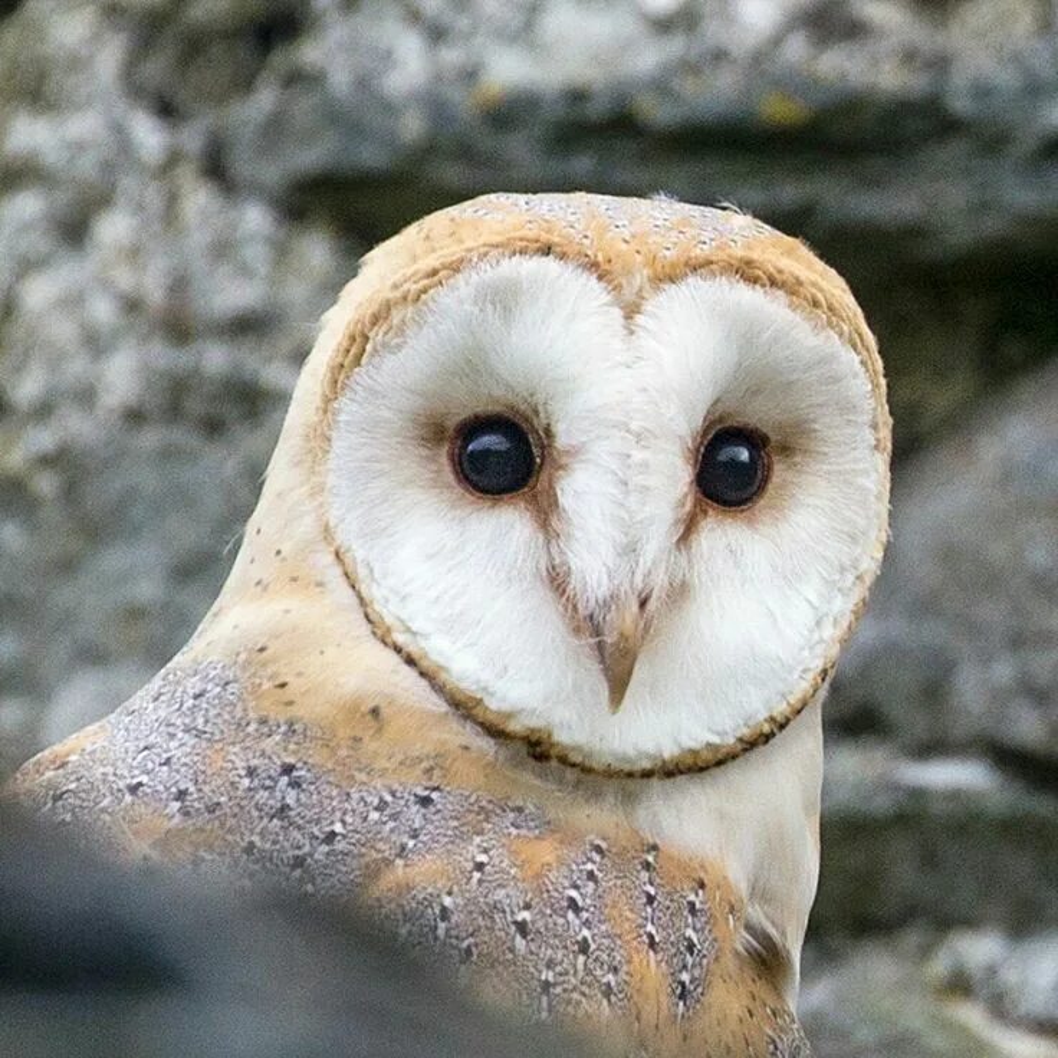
Q1. Checking: how far is the barn owl seen at <539, 618> from the spot at pixel <480, 521>?
A1. 0.6 in.

Q2. Tell me the distance from the viewpoint to the barn owl seen at <539, 618>.
(1) 27.4 in
(2) 15.3 in
(3) 8.5 in
(4) 49.2 in
A2. 2

Q3. what is distance of the spot at pixel <480, 521> to the camera
(1) 9.9 in
(2) 15.2 in
A3. 2

Q4. How much distance separates the camera from the spot at pixel <367, 758>?
(1) 15.1 in
(2) 64.3 in
(3) 133.0 in
(4) 31.1 in
A4. 1

Q5. At what distance from the camera does the spot at pixel <216, 715> appear?
(1) 7.3 in
(2) 22.0 in
(3) 10.5 in
(4) 15.2 in
A5. 4

